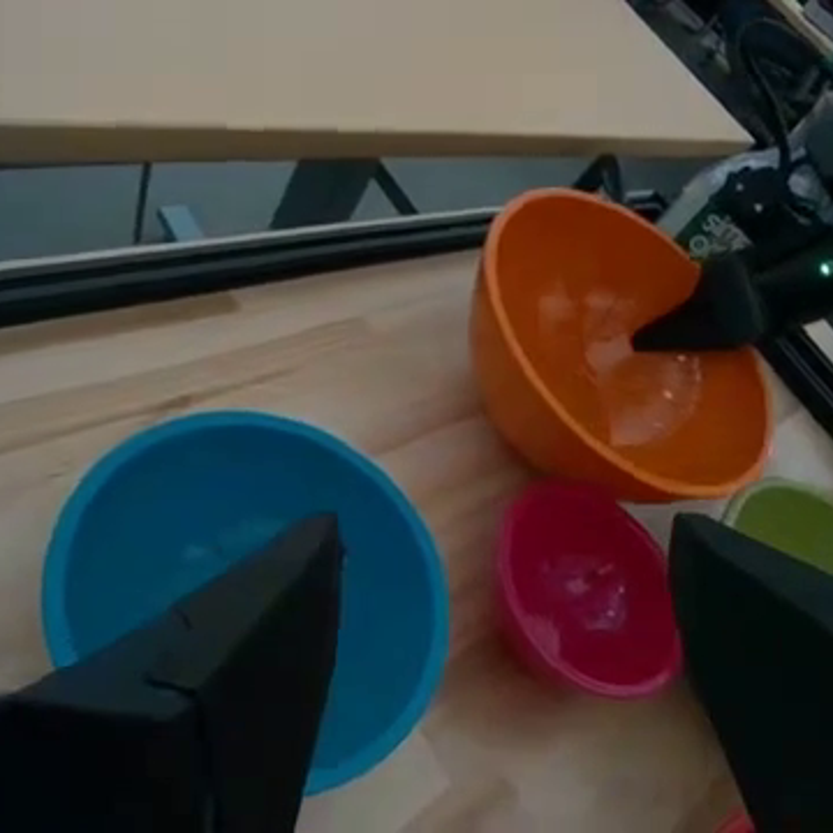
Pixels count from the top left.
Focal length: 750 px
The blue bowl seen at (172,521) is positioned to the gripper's left.
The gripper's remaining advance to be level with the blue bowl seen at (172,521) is 185 millimetres.
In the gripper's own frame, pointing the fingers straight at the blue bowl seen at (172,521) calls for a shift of 130 millimetres to the left and 91 millimetres down.
